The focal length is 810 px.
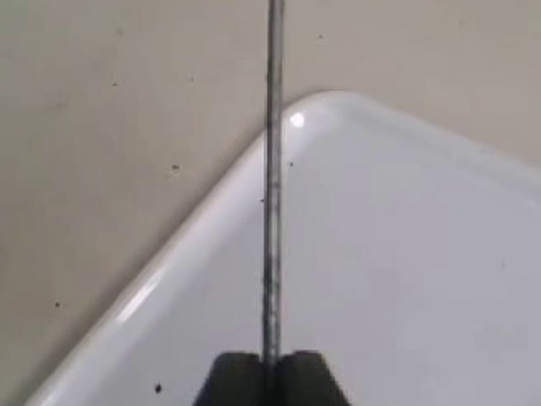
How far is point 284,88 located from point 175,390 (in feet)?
0.528

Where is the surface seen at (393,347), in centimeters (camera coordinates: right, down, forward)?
(4.6, 5.4, 30.8)

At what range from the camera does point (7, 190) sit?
1.469ft

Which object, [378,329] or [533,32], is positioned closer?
[378,329]

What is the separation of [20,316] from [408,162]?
0.198 m

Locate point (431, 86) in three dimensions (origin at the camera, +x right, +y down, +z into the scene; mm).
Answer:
(74, -54, 375)

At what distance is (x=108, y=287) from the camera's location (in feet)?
1.251

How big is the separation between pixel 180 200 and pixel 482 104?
0.484 ft

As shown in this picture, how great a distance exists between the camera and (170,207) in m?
0.395

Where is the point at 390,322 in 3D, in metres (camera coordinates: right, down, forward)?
(0.046, 0.046, 0.314)

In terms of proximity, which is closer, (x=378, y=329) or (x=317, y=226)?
(x=378, y=329)

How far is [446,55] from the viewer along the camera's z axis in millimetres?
382

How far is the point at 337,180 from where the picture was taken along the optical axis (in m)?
0.362

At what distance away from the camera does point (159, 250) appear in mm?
382

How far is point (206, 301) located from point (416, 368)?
9.8 centimetres

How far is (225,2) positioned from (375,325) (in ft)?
0.762

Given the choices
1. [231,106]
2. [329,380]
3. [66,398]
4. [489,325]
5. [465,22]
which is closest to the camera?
[329,380]

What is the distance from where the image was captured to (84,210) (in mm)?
416

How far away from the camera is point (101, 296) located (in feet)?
1.246

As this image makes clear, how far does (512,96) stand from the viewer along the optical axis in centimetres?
35.4

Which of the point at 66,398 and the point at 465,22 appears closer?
the point at 66,398

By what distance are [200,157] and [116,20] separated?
141 mm

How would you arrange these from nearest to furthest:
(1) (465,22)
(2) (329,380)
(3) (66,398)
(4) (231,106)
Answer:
1. (2) (329,380)
2. (3) (66,398)
3. (1) (465,22)
4. (4) (231,106)
